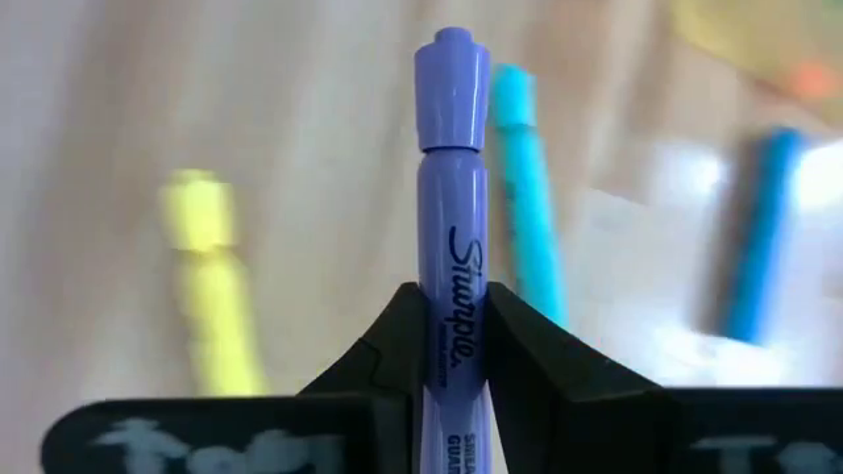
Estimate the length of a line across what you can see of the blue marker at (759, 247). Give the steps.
Real size: about 12.3 cm
Edges: (738, 340), (787, 127)
Size in the image = sqrt((787 - 738)^2 + (340 - 127)^2) = 219 px
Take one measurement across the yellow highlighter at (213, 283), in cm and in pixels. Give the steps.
Real size: about 2.4 cm
Edges: (181, 290), (246, 278)
Size in the image = sqrt((246 - 181)^2 + (290 - 278)^2) = 66 px
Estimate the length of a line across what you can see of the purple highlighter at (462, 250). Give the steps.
Real size: about 1.5 cm
Edges: (420, 250), (487, 250)
Size in the image = 487 - 420 = 67 px
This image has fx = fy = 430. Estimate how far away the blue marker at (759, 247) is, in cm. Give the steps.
Distance = focal length * real size / size in the image = 430 * 12.3 / 219 = 24.2 cm
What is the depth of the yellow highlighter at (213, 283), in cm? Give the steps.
Distance = focal length * real size / size in the image = 430 * 2.4 / 66 = 15.6 cm
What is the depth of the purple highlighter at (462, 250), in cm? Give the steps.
Distance = focal length * real size / size in the image = 430 * 1.5 / 67 = 9.6 cm
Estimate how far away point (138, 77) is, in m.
0.16
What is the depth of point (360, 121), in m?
0.18
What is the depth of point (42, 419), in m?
0.15
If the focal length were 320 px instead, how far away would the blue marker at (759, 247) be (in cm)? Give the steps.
Distance = focal length * real size / size in the image = 320 * 12.3 / 219 = 18.0 cm
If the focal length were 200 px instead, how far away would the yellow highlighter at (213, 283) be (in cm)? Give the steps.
Distance = focal length * real size / size in the image = 200 * 2.4 / 66 = 7.3 cm
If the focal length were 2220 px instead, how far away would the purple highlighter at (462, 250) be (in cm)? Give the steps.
Distance = focal length * real size / size in the image = 2220 * 1.5 / 67 = 49.7 cm
